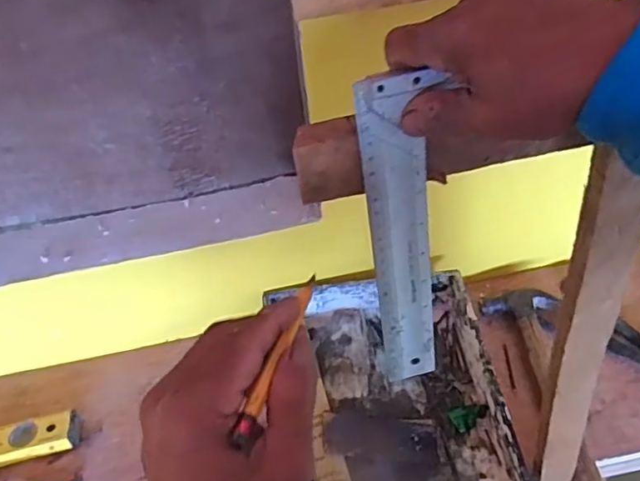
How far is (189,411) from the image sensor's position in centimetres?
23.4

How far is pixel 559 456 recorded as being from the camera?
595 millimetres

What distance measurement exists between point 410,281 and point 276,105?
0.477 meters

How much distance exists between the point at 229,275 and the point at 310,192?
707 mm

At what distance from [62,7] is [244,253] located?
509 mm

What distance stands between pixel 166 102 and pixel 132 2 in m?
0.130

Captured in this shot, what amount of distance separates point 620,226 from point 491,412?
389 millimetres

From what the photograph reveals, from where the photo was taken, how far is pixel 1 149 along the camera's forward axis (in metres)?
0.758

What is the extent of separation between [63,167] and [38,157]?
0.110 feet

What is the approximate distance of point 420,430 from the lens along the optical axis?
0.693m

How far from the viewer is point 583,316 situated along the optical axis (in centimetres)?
44.6

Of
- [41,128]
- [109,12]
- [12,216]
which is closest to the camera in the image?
[109,12]

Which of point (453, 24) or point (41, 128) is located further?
point (41, 128)

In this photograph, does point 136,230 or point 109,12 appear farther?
point 136,230

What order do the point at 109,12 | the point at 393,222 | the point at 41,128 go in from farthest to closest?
the point at 41,128
the point at 109,12
the point at 393,222

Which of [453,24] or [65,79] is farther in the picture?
[65,79]

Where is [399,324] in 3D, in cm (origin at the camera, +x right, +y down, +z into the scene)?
(5.9, 6.3, 42.4)

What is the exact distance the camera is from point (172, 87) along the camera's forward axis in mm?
742

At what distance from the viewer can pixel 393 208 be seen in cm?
35.9

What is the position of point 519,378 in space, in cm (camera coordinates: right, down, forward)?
(27.5, 18.9, 77.6)

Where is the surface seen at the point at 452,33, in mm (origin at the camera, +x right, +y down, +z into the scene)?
(64, -99, 272)

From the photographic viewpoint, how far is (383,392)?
2.427ft

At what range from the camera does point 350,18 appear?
577mm
